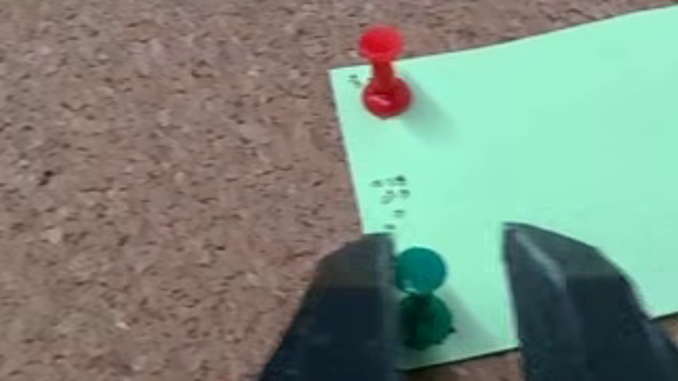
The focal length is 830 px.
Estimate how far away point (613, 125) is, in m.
0.12
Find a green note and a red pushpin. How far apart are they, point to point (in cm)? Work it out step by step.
Green note: pixel (657, 173), depth ≈ 11.9 cm
Red pushpin: pixel (384, 70), depth ≈ 12.1 cm
Offset across the image ≈ 4.3 cm
Depth offset = 12.1 - 11.9 = 0.2 cm
Distance = √(offset across the image² + depth offset²) = √(4.3² + 0.2²) = 4.3 cm
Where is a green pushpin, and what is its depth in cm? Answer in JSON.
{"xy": [422, 297], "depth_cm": 10.2}
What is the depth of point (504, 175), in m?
0.12
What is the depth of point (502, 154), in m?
0.12
